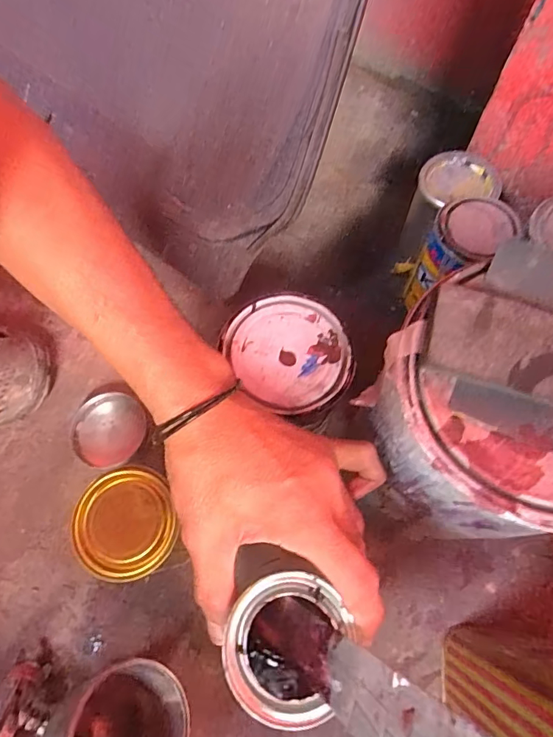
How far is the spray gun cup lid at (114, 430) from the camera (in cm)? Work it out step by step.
Edge pixels: (109, 391), (109, 470)
True size ≈ 7.8 cm
Apparent size = 470 - 391 = 79 px
Focal length ≈ 460 px
Distance from the camera = focal length * true size / apparent size = 460 * 7.8 / 79 = 45.4 cm
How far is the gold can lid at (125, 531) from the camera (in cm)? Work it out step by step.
Edge pixels: (127, 466), (127, 583)
True size ≈ 7.7 cm
Apparent size = 583 - 466 = 117 px
Distance from the camera = focal length * true size / apparent size = 460 * 7.7 / 117 = 30.3 cm
